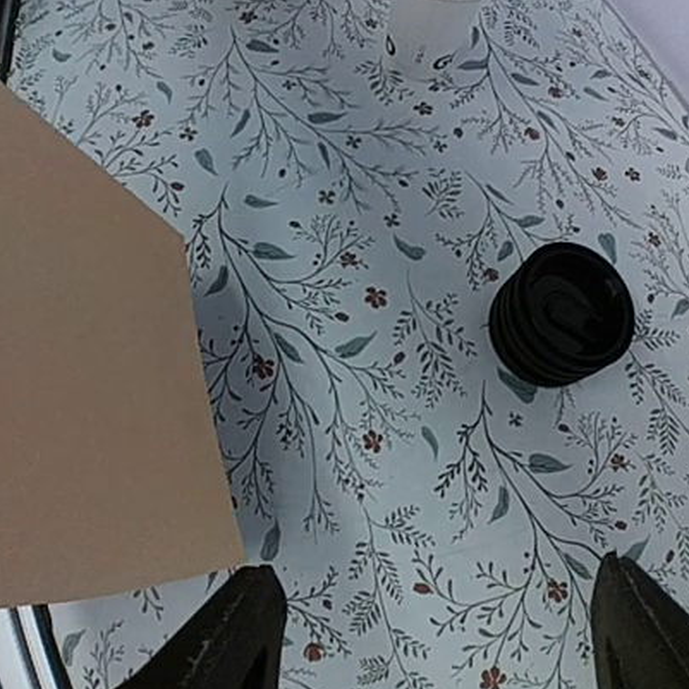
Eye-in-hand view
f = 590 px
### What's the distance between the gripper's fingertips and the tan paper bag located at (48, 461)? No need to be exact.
The distance separating the tan paper bag from the fingertips is 17 cm.

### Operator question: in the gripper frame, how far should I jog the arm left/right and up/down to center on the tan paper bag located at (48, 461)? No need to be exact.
In the gripper's own frame, pointing the fingers straight at the tan paper bag located at (48, 461) calls for a shift of 15 cm left and 5 cm down.

